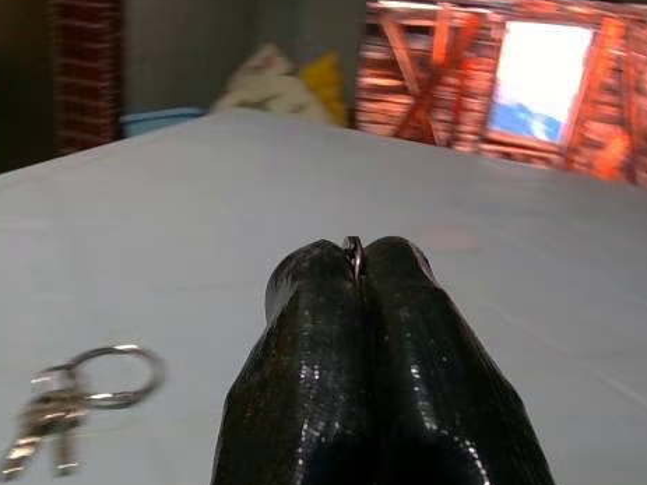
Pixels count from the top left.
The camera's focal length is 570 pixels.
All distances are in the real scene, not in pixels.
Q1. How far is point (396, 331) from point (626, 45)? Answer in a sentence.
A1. Point (626, 45) lies at a distance from point (396, 331) of about 1.306 m.

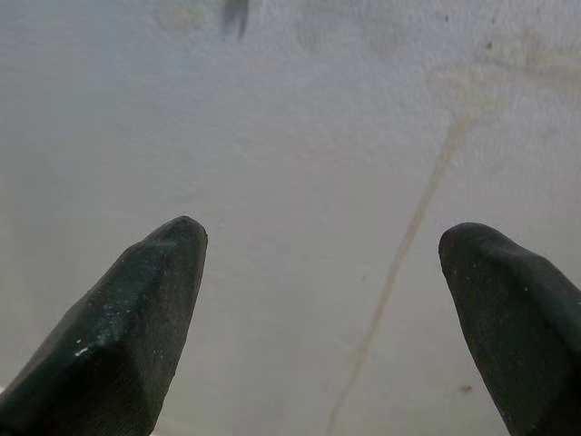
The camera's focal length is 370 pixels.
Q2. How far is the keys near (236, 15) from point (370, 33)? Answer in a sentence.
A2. Point (370, 33) lies at a distance from the keys near (236, 15) of about 0.100 m.

